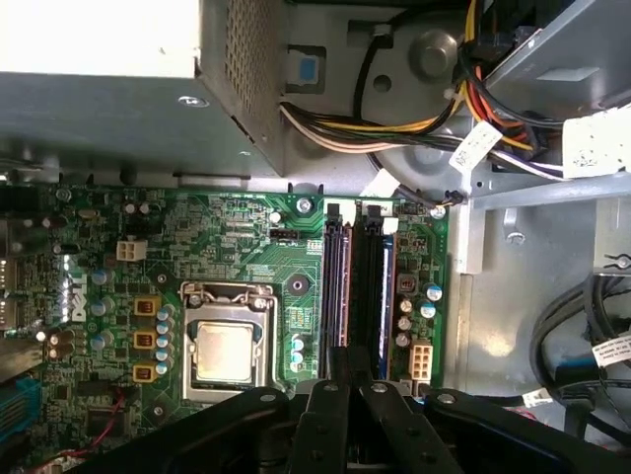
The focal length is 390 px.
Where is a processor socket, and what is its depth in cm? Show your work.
Pixel: (229, 340)
Edges: (183, 343), (272, 343)
Apparent size = 272 - 183 = 89 px
Physical size ≈ 4.9 cm
Distance = focal length × physical size / apparent size = 390 × 4.9 / 89 = 21.5 cm
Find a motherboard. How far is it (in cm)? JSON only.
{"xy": [168, 301], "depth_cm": 21.4}
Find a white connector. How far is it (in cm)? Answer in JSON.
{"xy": [130, 251], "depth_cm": 20.3}
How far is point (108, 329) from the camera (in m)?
0.22
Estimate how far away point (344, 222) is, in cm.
19.9
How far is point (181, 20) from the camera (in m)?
0.07
